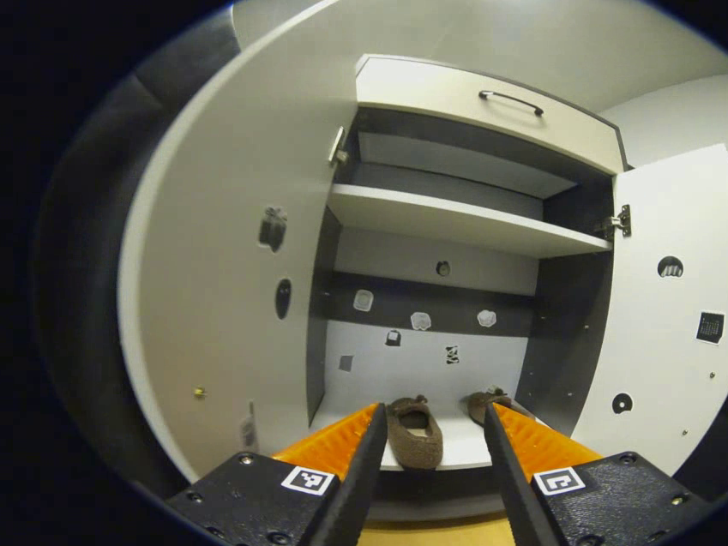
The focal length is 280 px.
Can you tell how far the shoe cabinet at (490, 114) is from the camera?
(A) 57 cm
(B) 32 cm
(B) 32 cm
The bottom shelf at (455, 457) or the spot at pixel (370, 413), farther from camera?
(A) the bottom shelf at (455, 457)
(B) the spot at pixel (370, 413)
(A) the bottom shelf at (455, 457)
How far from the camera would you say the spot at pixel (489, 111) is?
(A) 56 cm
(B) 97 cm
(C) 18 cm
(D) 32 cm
(D) 32 cm
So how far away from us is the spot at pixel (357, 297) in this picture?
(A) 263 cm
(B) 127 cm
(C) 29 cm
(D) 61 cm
(D) 61 cm
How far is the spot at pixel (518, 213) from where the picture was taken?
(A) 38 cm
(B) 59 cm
(B) 59 cm
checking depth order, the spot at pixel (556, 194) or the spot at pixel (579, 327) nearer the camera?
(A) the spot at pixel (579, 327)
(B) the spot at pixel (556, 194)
(A) the spot at pixel (579, 327)
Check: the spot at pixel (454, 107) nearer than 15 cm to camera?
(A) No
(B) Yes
(A) No
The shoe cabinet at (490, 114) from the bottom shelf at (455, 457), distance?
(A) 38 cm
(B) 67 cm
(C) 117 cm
(B) 67 cm
